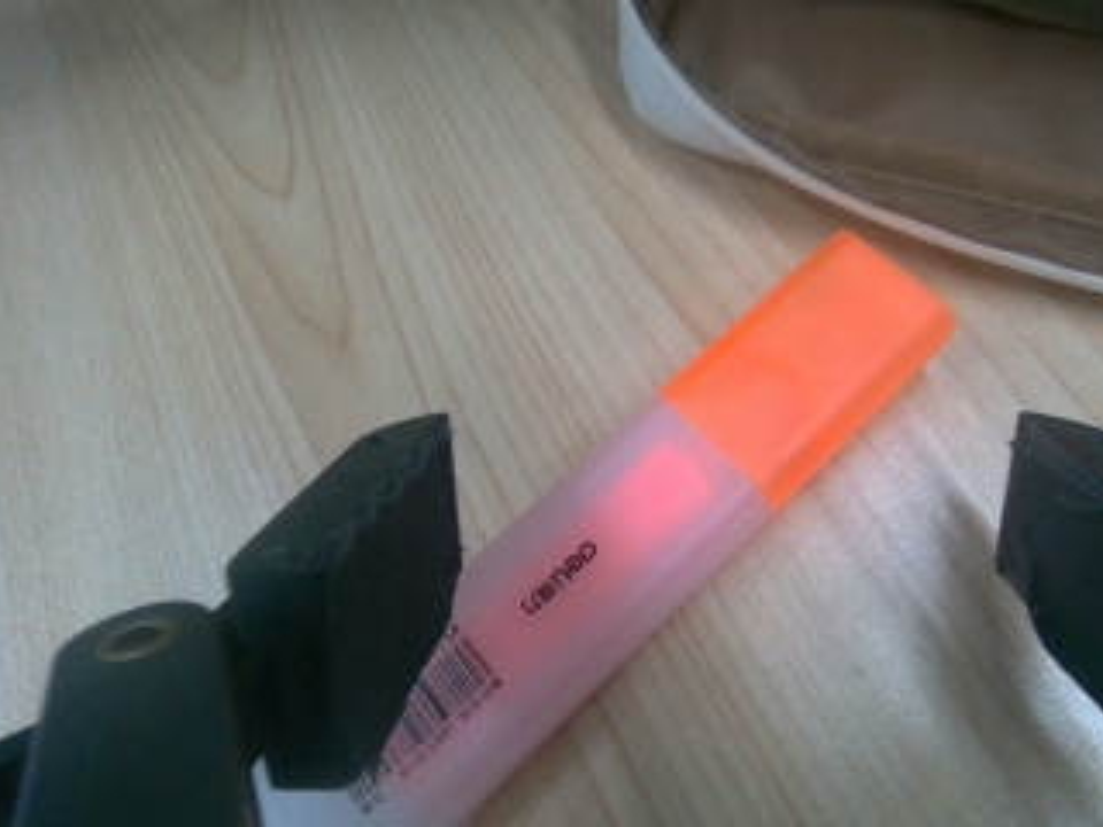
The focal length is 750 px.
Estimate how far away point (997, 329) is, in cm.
12.3
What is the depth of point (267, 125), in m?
0.161
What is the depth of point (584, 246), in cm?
13.9
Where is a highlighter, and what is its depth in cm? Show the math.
Position in the image: (580, 577)
Edge pixels: (543, 500), (659, 618)
Size in the image = √((659 − 543)² + (618 − 500)²) = 165 px
True size ≈ 2.3 cm
Depth = focal length × true size ÷ size in the image = 750 × 2.3 ÷ 165 = 10.5 cm
